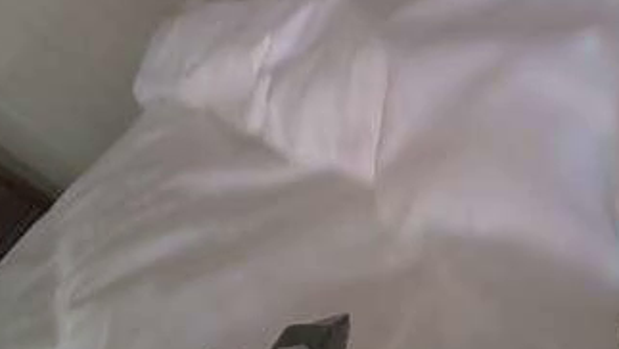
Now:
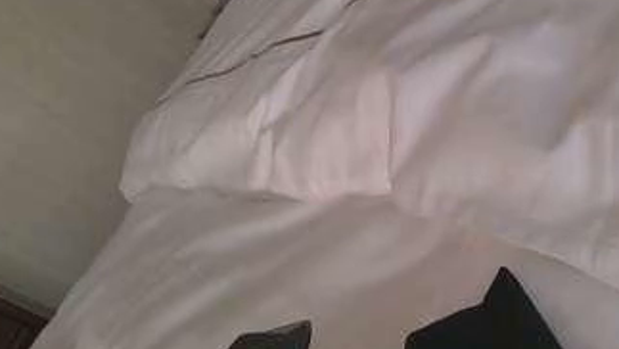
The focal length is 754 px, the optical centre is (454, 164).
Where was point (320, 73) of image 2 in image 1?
[328, 24]
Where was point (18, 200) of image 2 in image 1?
[46, 78]
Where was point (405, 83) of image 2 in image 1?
[406, 67]
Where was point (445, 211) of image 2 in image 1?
[423, 242]
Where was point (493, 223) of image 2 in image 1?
[474, 279]
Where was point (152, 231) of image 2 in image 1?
[149, 147]
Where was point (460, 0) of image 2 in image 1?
out of view
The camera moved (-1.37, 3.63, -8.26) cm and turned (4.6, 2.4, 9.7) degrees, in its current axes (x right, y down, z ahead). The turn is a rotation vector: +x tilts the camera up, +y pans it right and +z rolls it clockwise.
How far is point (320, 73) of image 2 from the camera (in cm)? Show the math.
In image 1: (328, 24)
Lens distortion: small
Corrected for the turn = (328, 24) rotated by (-4.6, -2.4, -9.7) degrees = (280, 110)
Parallax in x = 280 − 320 = -40 px
Pixels from centre = 280 − 454 = -174 px
Depth = (focal length × move right − pixels from centre × move ahead) ÷ parallax = (754 × (-1.37) − (-174) × (-8.26)) ÷ (-40) = (-1032.98 − 1437.24) ÷ (-40) = -2470.22 ÷ (-40) = 61.8 cm
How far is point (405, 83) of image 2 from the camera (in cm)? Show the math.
In image 1: (406, 67)
Lens distortion: small
Corrected for the turn = (406, 67) rotated by (-4.6, -2.4, -9.7) degrees = (364, 140)
Parallax in y = 140 − 83 = 57 px
Pixels from centre = 140 − 164 = -24 px
Depth = (focal length × move down − pixels from centre × move ahead) ÷ parallax = (754 × 3.63 − (-24) × (-8.26)) ÷ 57 = (2737.02 − 198.24) ÷ 57 = 2538.78 ÷ 57 = 44.5 cm
